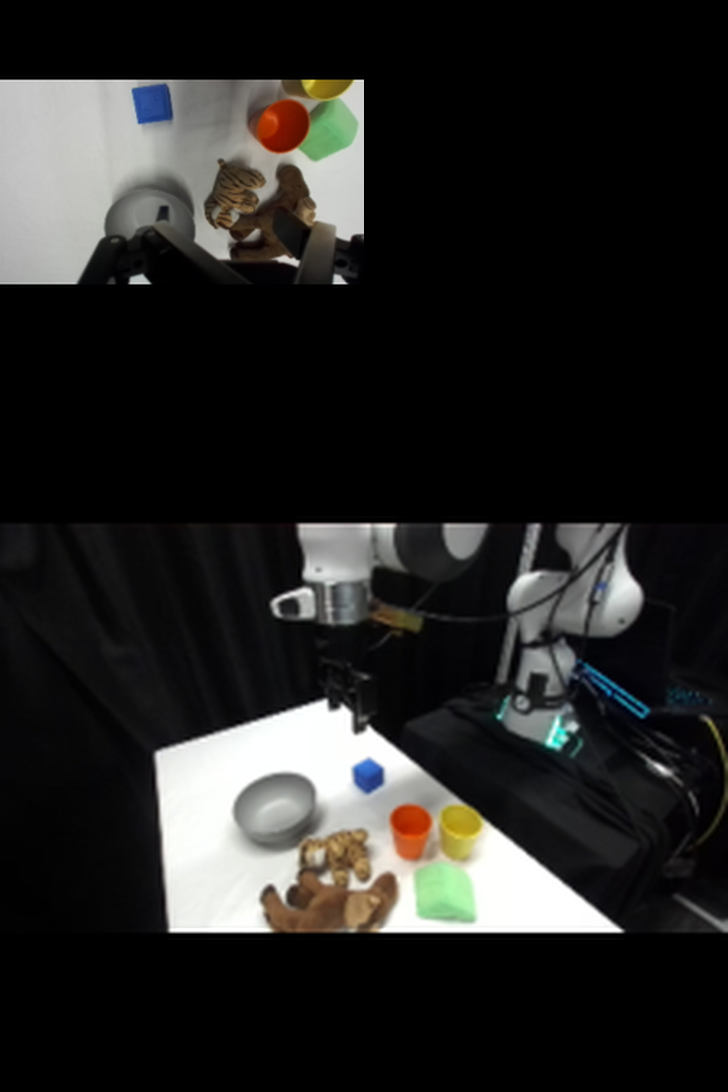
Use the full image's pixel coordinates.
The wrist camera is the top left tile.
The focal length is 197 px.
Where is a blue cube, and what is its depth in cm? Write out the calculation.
Location: (151, 103)
Endpoints: (135, 106), (169, 101)
Apparent size = sqrt((169 - 135)**2 + (106 - 101)**2) = 34 px
True size ~ 5.5 cm
Depth = focal length * true size / apparent size = 197 * 5.5 / 34 = 31.9 cm
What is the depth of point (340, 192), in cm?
42.1
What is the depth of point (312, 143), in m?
0.367
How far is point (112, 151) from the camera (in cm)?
39.1
